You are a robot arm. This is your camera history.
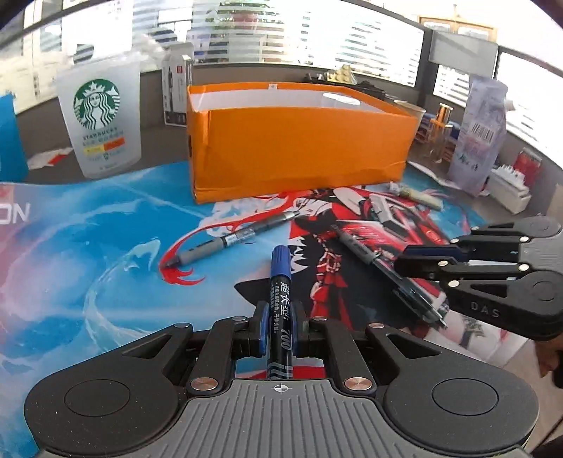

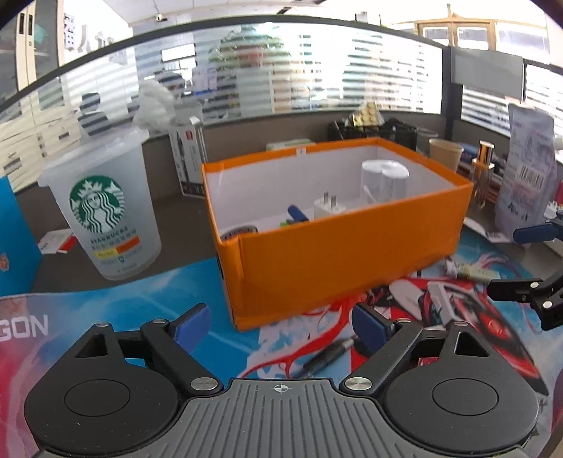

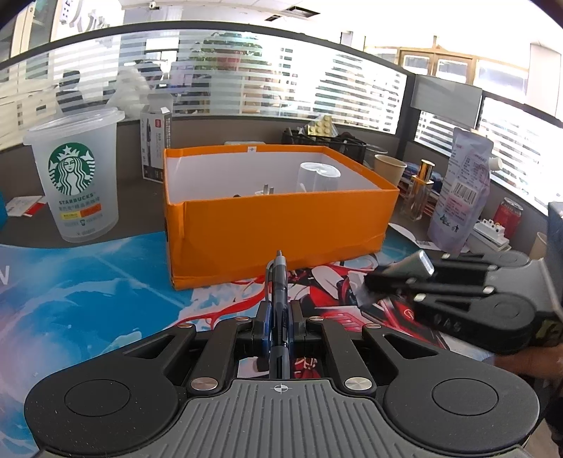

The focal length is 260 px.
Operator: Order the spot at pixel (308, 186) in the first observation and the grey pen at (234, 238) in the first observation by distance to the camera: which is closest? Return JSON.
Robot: {"value": "grey pen at (234, 238) in the first observation"}
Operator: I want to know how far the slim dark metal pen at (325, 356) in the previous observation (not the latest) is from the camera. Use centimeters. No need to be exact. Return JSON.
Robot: {"value_cm": 21}
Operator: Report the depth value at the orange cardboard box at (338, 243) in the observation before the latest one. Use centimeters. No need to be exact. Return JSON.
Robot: {"value_cm": 21}
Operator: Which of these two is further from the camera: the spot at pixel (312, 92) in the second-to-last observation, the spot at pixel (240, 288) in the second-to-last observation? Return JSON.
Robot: {"value": "spot at pixel (312, 92) in the second-to-last observation"}
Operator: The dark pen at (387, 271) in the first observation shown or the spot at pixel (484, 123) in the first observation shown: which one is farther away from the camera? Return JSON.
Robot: {"value": "spot at pixel (484, 123) in the first observation shown"}
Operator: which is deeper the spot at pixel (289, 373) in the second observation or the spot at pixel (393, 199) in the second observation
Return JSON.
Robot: {"value": "spot at pixel (393, 199) in the second observation"}
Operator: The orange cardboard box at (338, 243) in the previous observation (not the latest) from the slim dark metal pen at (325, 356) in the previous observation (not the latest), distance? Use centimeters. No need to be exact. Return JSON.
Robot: {"value_cm": 10}
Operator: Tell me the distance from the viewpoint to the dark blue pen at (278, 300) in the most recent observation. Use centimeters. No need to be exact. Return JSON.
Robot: {"value_cm": 13}
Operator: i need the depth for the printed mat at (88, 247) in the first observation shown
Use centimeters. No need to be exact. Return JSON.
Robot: {"value_cm": 21}
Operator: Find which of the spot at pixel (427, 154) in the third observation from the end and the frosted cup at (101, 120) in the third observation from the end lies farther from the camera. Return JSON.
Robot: {"value": "spot at pixel (427, 154) in the third observation from the end"}
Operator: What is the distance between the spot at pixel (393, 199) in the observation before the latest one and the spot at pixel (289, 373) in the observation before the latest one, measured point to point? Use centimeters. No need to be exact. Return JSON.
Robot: {"value_cm": 22}
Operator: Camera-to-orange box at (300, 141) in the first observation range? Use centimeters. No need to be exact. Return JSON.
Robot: {"value_cm": 26}
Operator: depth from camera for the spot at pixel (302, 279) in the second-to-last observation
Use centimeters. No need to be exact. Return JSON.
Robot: {"value_cm": 22}
